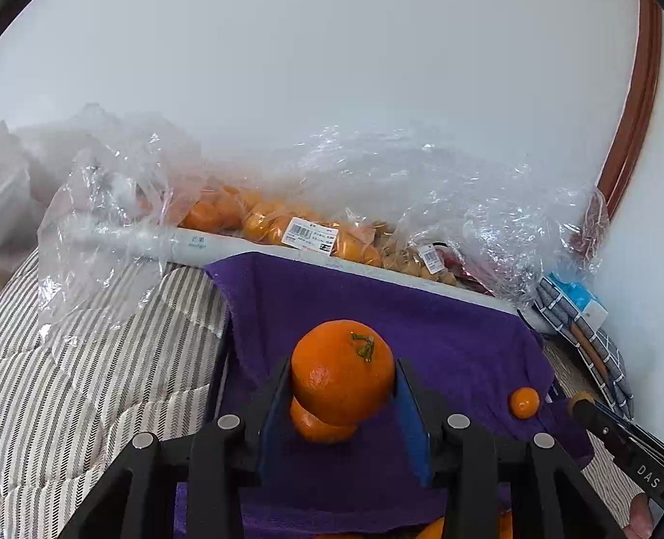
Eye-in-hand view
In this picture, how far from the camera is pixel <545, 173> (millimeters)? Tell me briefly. The camera is separated from pixel <545, 173> by 331 millimeters.
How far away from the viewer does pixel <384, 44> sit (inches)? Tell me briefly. In camera coordinates, pixel <384, 44> has a depth of 12 inches.
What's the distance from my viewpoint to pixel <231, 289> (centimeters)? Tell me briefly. Measured from the camera, pixel <231, 289> is 21 centimeters away.
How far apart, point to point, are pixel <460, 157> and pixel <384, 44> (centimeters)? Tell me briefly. The Euclidean distance from pixel <460, 157> to pixel <384, 44> measures 20 centimeters.
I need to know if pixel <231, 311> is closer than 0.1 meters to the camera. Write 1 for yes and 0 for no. 0
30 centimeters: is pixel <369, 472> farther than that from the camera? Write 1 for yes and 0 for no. 0
